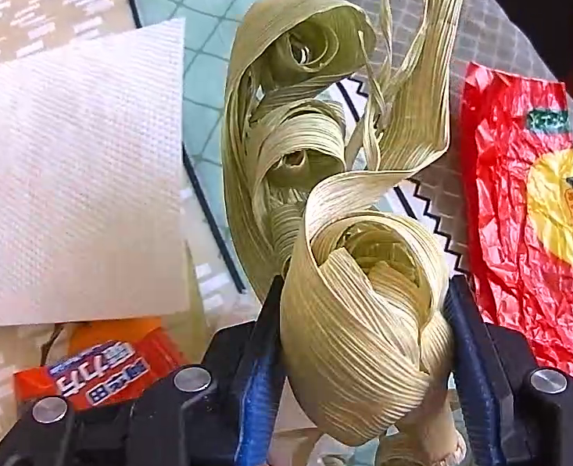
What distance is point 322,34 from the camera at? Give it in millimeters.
The depth is 130 millimeters.
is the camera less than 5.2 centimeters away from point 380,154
No.
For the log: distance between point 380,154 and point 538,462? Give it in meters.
It comes to 0.085 meters.
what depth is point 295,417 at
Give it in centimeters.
Maybe 16.1 centimeters.
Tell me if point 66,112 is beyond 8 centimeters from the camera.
Yes.
